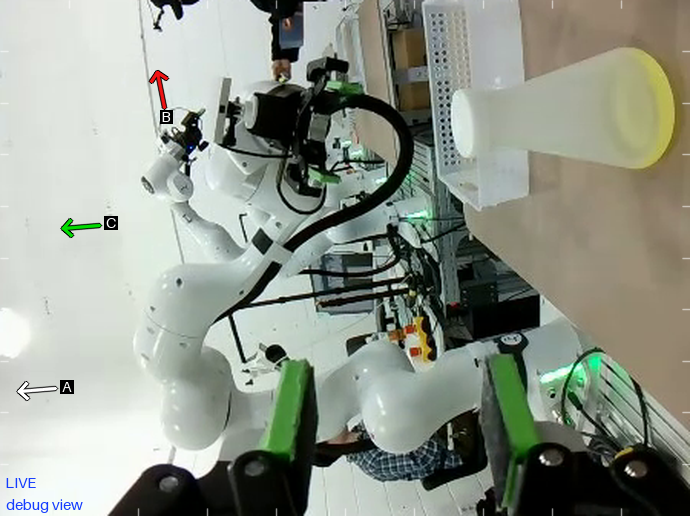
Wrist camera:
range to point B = 4.09 metres
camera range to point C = 4.53 metres
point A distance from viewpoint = 4.81 metres
